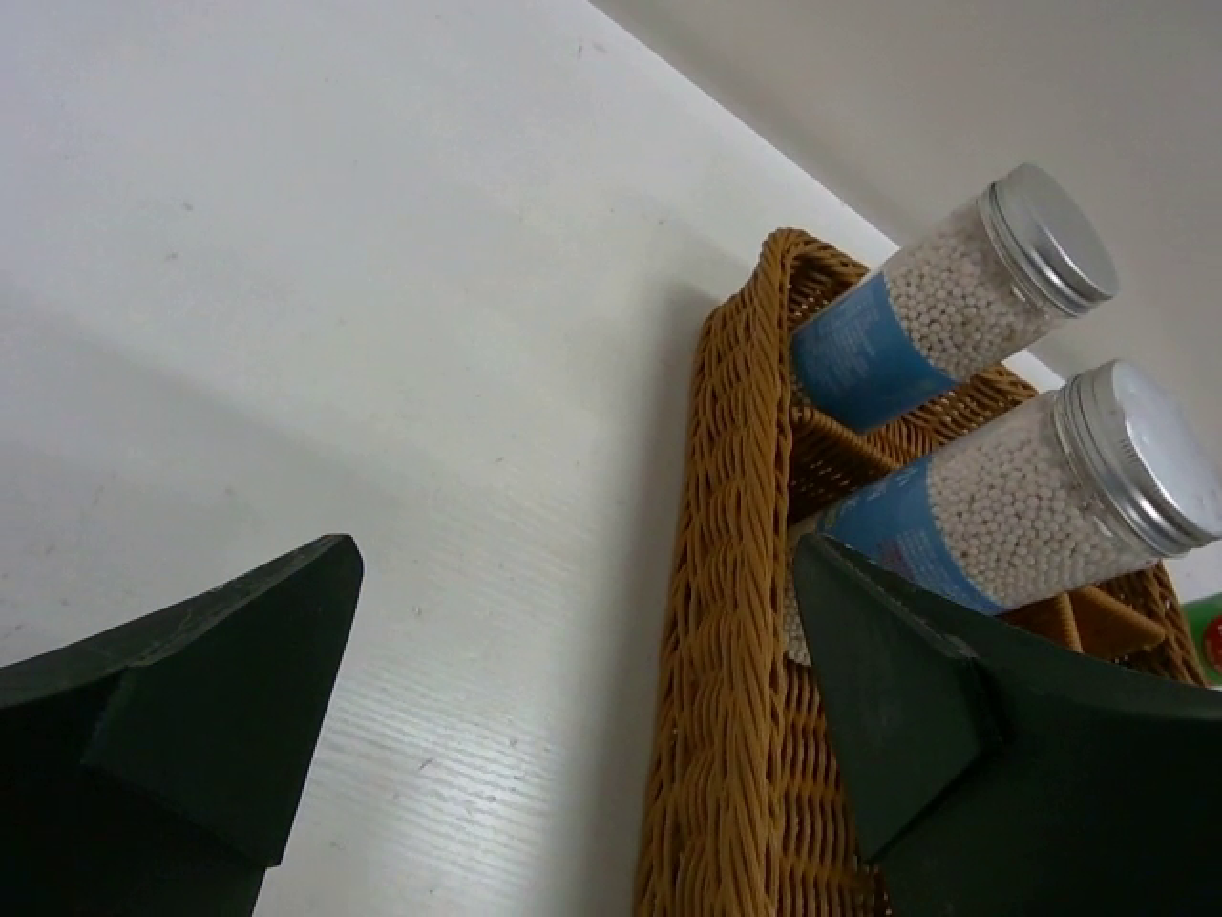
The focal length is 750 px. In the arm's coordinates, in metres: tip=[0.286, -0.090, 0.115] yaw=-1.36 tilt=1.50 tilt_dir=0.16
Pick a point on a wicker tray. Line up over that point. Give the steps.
Wicker tray: pixel (749, 826)
Spot straight below the gripper: (390, 690)
Gap right in the image ≈ 0.083 m
Gap up in the image ≈ -0.037 m
Image right, in the arm's axes = (cos(yaw), sin(yaw)) = (cos(-1.36), sin(-1.36)) = (0.209, -0.978)
Image up, in the arm's axes = (-sin(yaw), cos(yaw)) = (0.978, 0.209)
Move = gap right · image right + gap up · image up = 0.083 · (0.209, -0.978) + (-0.037) · (0.978, 0.209) = (-0.019, -0.089) m
Goal = tip + move = (0.286, -0.090) + (-0.019, -0.089) = (0.267, -0.179) m
Distance to move = √((-0.019)² + (-0.089)²) = 0.091 m
Lined up before the move (within 0.02 m)? 0.091 ≥ 0.02, so no
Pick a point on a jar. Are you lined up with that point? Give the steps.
Jar: pixel (1016, 262)
Spot straight below the gripper: (390, 690)
Gap right in the image ≈ 0.144 m
Gap up in the image ≈ 0.131 m
Image right, in the arm's axes = (cos(yaw), sin(yaw)) = (cos(-1.36), sin(-1.36)) = (0.209, -0.978)
Image up, in the arm's axes = (-sin(yaw), cos(yaw)) = (0.978, 0.209)
Move = gap right · image right + gap up · image up = 0.144 · (0.209, -0.978) + 0.131 · (0.978, 0.209) = (0.158, -0.113) m
Goal = tip + move = (0.286, -0.090) + (0.158, -0.113) = (0.444, -0.203) m
Distance to move = √(0.158² + (-0.113)²) = 0.194 m
Lined up (within 0.02 m)? 0.194 ≥ 0.02, so no
